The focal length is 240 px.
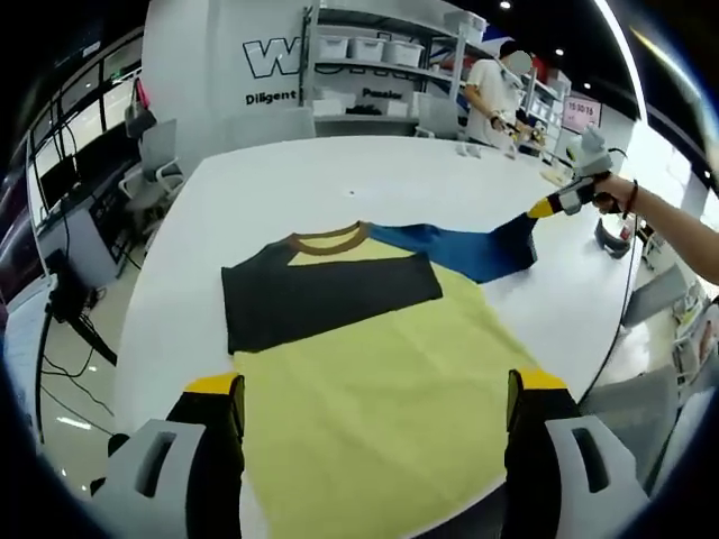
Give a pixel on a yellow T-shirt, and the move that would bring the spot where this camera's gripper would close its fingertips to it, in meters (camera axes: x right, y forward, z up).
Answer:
(371, 382), offset (0.009, 0.107, -0.068)

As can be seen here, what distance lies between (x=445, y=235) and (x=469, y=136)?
1365 mm

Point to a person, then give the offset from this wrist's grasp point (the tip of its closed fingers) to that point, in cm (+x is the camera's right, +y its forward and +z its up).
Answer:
[491, 90], offset (80.1, 89.8, 118.2)

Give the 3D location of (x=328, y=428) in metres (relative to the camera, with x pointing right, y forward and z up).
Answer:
(-0.035, 0.193, -0.154)

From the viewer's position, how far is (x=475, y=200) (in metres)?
0.581

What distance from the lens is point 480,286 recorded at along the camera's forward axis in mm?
343

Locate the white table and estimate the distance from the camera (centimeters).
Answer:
[281,180], 57.8 centimeters

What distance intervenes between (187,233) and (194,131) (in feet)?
7.190

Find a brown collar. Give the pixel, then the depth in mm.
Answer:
(328, 238), 397 mm

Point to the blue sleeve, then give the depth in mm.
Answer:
(461, 249), 401 mm

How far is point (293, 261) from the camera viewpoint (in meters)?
0.350

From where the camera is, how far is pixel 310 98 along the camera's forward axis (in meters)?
1.584

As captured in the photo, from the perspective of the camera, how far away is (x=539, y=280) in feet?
1.212

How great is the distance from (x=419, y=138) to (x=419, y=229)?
90.8 centimetres

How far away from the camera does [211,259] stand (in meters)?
0.345

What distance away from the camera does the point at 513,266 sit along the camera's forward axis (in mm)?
385

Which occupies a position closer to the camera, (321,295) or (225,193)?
(321,295)

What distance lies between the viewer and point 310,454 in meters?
0.171

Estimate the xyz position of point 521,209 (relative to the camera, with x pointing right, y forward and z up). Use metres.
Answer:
(0.475, 0.593, 0.183)

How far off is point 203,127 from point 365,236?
7.931 ft

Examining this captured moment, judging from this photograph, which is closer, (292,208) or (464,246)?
(464,246)
